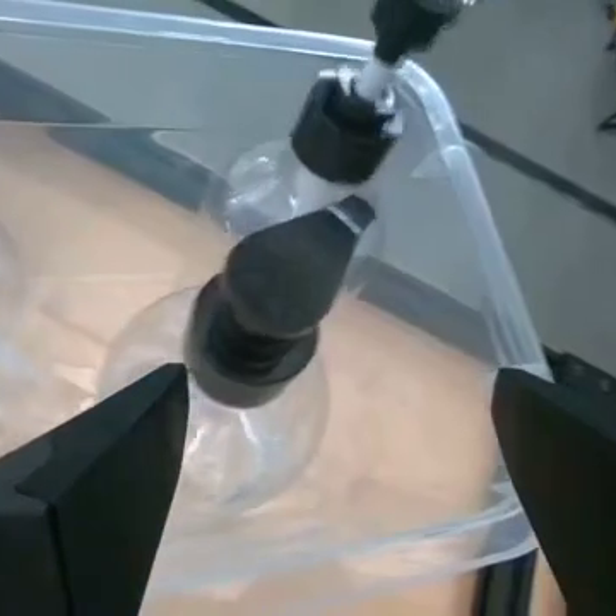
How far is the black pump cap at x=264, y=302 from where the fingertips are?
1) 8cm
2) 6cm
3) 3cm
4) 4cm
3
